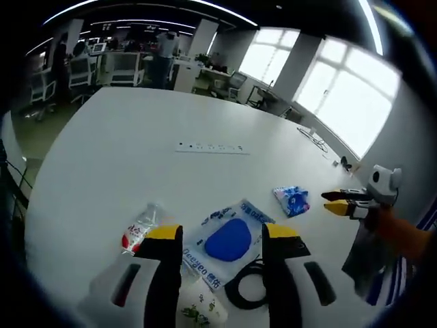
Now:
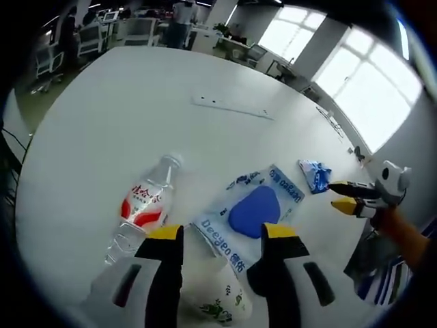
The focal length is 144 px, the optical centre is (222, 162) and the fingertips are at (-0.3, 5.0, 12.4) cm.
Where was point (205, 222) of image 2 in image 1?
[185, 250]
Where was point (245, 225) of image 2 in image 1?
[219, 251]
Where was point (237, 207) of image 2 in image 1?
[212, 238]
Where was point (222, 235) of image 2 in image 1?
[199, 259]
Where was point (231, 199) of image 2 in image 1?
[206, 232]
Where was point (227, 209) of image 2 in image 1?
[202, 240]
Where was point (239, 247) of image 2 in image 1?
[214, 268]
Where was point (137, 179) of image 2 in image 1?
[131, 219]
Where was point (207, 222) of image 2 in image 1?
[187, 250]
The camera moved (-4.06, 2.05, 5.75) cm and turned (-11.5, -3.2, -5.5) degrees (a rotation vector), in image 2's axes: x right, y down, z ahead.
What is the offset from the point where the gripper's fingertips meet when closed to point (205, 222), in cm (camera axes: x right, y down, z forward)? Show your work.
In image 1: (185, 250)
Lens distortion: too large to triangulate
Depth by eye: about 17.6 cm
Right of the camera: about -2.2 cm
Down from the camera: about 7.8 cm
Offset = (right, down, depth) - fingertips = (-2.2, 7.8, 17.6) - (-0.3, 5.0, 12.4) = (-1.9, 2.8, 5.2) cm
Is that point where the fingertips would close? no
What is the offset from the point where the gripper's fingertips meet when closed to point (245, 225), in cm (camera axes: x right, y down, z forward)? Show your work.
In image 1: (219, 251)
Lens distortion: too large to triangulate
Depth by eye: about 19.9 cm
Right of the camera: about 3.4 cm
Down from the camera: about 9.5 cm
Offset = (right, down, depth) - fingertips = (3.4, 9.5, 19.9) - (-0.3, 5.0, 12.4) = (3.7, 4.5, 7.5) cm
Is that point where the fingertips would close? no
